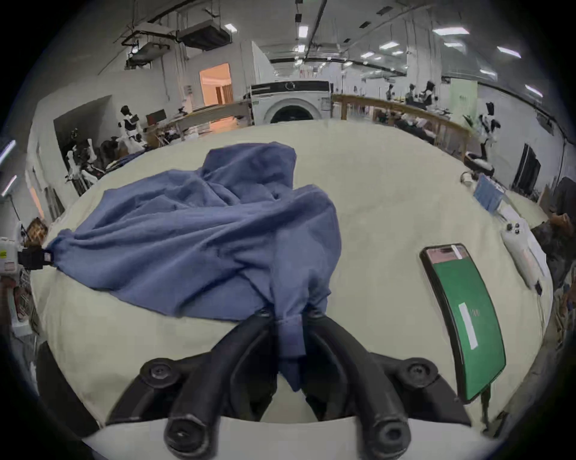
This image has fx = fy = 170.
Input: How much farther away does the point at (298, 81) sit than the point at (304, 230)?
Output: 79.3 cm.
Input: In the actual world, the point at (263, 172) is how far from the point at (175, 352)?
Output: 22.9 cm.
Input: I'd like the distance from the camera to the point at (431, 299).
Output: 11.1 cm.
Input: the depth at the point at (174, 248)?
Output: 11.2 cm.
